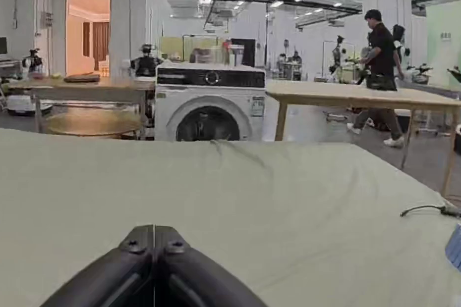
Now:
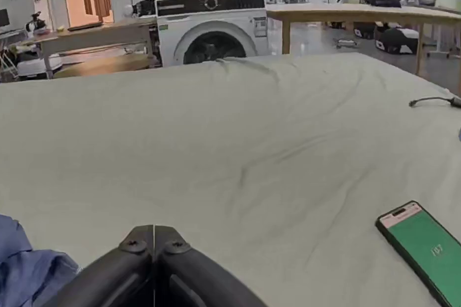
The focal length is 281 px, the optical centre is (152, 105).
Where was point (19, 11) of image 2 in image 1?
[18, 42]
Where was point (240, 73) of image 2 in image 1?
[234, 161]
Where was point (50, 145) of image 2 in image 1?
[35, 226]
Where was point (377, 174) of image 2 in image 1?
[361, 297]
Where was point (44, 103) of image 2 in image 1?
[31, 166]
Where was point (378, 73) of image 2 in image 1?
[372, 174]
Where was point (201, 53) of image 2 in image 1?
[194, 122]
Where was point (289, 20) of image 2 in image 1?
[287, 101]
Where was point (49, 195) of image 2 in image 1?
[33, 291]
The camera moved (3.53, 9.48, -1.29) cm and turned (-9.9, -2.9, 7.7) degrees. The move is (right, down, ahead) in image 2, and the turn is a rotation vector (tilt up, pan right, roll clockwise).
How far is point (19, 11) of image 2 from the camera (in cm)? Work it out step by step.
Match in image 1: (18, 42)
Lens distortion: too large to triangulate
Estimated depth ≈ 571.2 cm
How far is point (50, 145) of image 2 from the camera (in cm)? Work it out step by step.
Match in image 1: (35, 226)
Lens distortion: too large to triangulate
Estimated depth ≈ 56.2 cm
